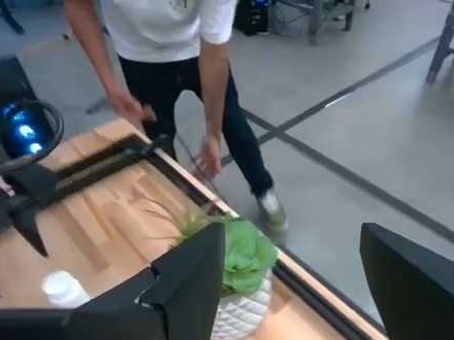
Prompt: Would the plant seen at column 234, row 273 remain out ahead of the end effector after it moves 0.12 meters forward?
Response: yes

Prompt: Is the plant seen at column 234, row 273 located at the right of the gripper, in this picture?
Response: no

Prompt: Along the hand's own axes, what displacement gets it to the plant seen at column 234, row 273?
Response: left by 0.050 meters; down by 0.176 meters; forward by 0.231 meters

